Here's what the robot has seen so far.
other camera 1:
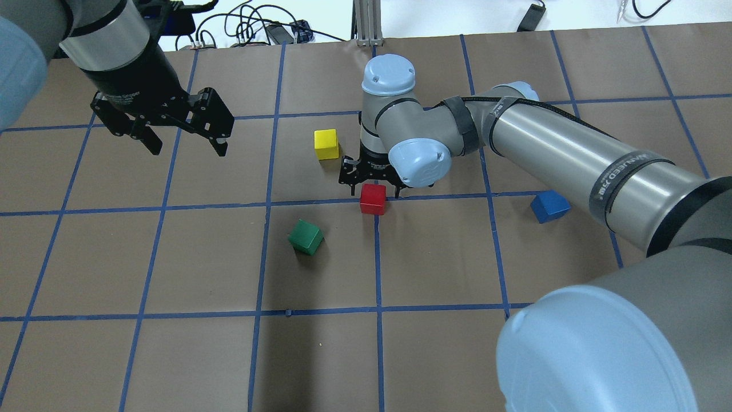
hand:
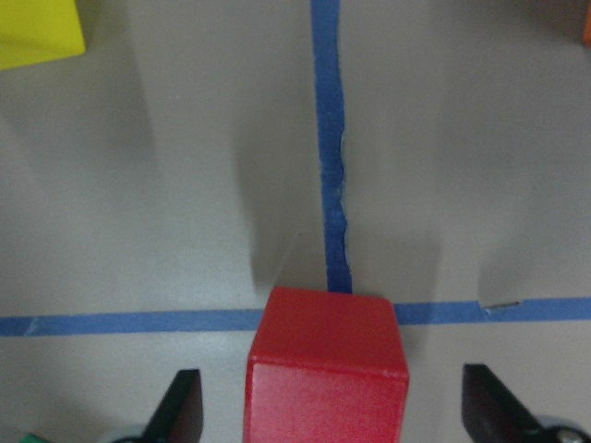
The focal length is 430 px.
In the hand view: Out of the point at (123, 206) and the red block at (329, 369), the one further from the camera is the point at (123, 206).
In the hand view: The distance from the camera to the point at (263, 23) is 14.7 cm.
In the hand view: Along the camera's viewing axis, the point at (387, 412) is 13.0 cm out.
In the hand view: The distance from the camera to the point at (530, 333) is 17.2 cm.
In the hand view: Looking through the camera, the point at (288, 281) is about 17.5 cm away.
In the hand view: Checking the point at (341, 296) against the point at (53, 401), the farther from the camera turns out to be the point at (53, 401).
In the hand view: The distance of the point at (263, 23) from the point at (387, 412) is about 13.3 cm.
